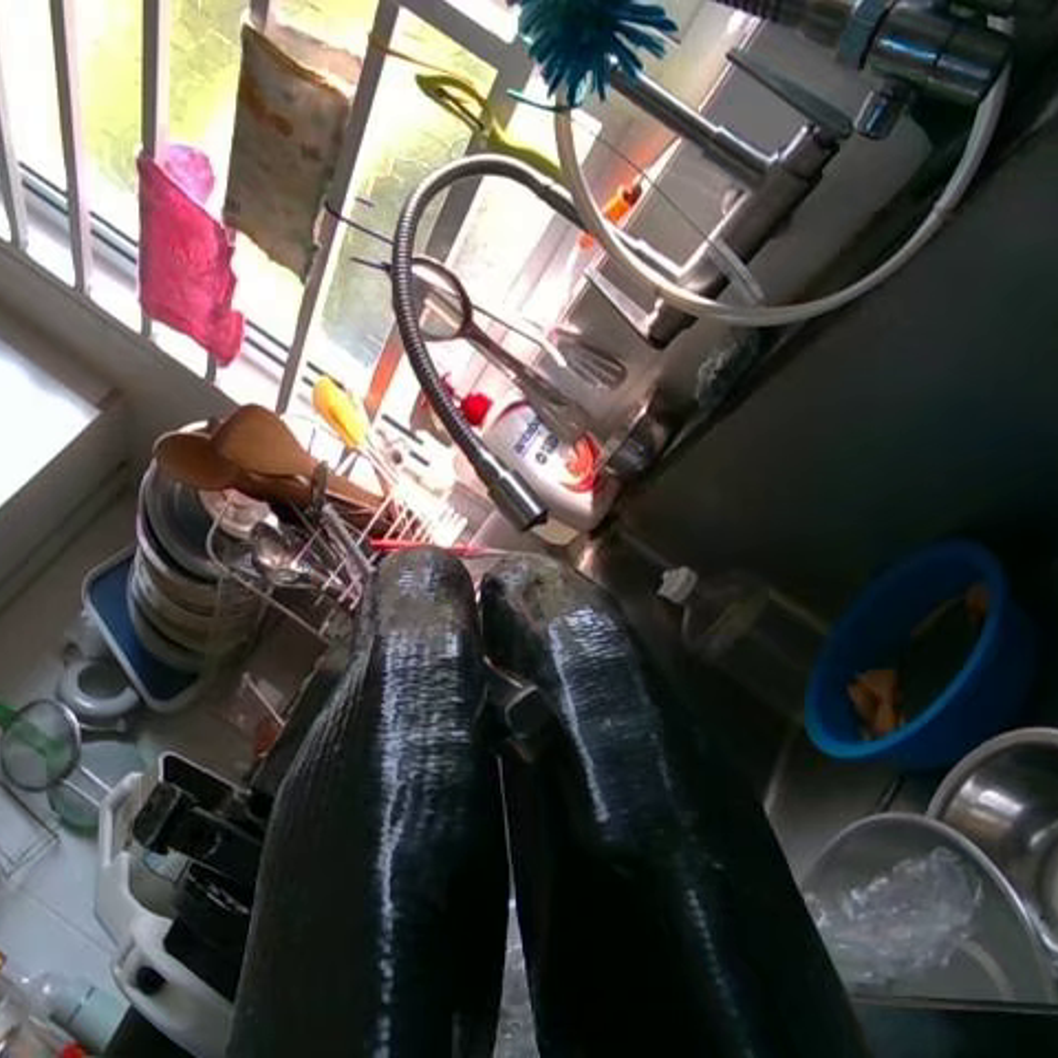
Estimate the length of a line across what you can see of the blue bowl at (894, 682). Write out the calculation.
True size ≈ 15.3 cm
Opposite edges: (811, 737), (1016, 604)
Apparent size = √((1016 − 811)² + (737 − 604)²) = 244 px
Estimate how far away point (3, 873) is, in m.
1.219
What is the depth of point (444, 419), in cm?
54.3
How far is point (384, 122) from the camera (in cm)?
69.4
